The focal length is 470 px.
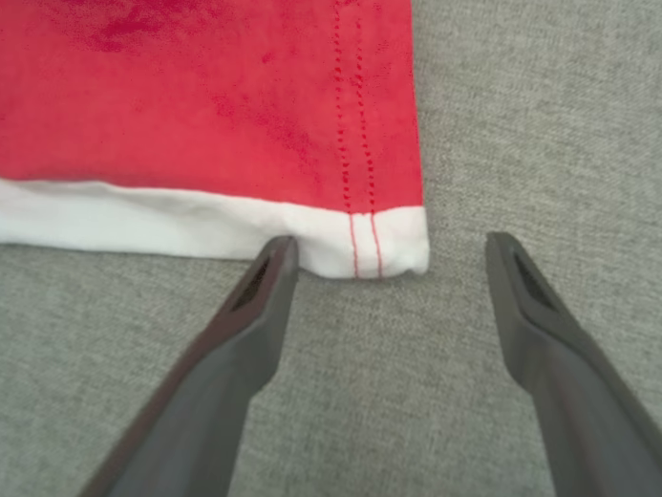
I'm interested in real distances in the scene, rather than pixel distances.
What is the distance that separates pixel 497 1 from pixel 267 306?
4.12 inches

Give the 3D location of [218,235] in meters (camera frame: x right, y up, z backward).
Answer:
(-0.027, 0.003, -0.118)

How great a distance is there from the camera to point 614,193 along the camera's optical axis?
0.106m

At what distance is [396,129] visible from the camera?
10.8 centimetres

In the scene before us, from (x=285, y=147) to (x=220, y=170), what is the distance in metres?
0.017

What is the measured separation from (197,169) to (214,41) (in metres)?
0.036

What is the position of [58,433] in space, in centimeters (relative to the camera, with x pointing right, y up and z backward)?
(-6.3, -4.3, -11.8)

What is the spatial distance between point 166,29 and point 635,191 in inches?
4.97

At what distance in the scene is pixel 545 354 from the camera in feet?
0.242

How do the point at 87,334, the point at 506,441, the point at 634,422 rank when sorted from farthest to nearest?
1. the point at 87,334
2. the point at 506,441
3. the point at 634,422

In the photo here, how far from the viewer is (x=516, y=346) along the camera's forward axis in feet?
0.268

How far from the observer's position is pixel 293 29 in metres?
0.115

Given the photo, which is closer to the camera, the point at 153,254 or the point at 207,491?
the point at 207,491

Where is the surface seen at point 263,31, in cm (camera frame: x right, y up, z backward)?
(-1.7, 5.6, -11.9)

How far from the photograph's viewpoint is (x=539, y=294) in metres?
0.084

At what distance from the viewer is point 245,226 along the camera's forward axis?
0.114 metres

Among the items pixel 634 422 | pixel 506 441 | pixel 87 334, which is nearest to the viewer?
pixel 634 422

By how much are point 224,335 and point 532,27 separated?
0.111 meters

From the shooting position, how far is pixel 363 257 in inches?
4.16

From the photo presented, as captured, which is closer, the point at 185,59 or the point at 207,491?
the point at 207,491

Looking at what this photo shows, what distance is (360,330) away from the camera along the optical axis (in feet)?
0.357

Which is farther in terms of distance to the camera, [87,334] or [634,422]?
[87,334]
